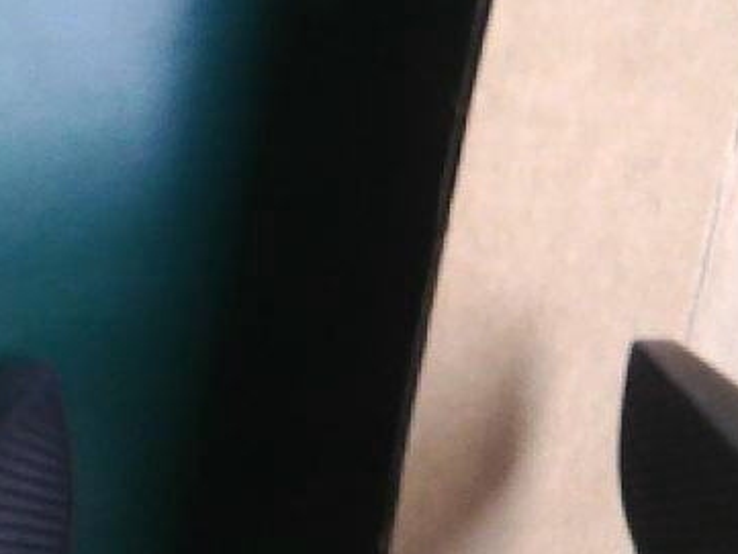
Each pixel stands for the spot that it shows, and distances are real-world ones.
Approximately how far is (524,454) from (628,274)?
0.110 feet

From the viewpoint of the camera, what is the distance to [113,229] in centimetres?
12.8

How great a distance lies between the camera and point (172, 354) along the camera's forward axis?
13.7 cm

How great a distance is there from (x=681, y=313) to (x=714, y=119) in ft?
0.114

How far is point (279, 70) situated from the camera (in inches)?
5.27

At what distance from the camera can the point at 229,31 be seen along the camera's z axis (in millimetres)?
129

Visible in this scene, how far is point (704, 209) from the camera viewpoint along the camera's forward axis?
0.575 ft

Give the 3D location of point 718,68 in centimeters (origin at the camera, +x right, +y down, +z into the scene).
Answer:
(5.6, -3.4, 16.4)

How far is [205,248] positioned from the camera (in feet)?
0.445

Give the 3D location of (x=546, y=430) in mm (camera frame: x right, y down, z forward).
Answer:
(24, 21, 142)

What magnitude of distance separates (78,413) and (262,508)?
0.033 m

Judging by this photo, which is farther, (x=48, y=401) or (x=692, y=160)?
(x=692, y=160)

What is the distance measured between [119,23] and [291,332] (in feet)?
0.165

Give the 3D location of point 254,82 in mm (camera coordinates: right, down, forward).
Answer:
(-15, -26, 133)

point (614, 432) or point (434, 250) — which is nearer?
point (434, 250)

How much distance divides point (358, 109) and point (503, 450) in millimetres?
50

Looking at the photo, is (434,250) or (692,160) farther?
(692,160)

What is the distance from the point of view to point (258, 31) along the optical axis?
5.16 inches

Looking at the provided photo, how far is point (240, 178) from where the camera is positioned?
0.135 m

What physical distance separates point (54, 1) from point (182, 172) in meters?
0.027

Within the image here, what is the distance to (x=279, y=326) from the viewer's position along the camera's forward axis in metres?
0.144
